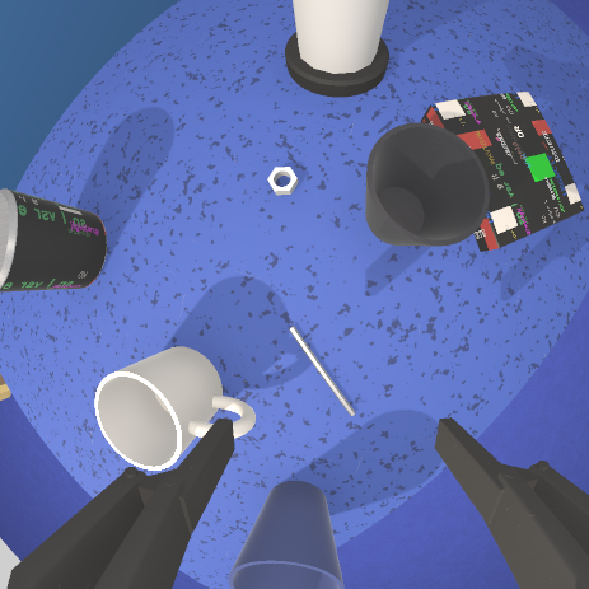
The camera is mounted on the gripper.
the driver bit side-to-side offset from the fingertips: 0.6 centimetres left
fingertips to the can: 22.4 centimetres
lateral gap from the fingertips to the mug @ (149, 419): 14.4 centimetres left
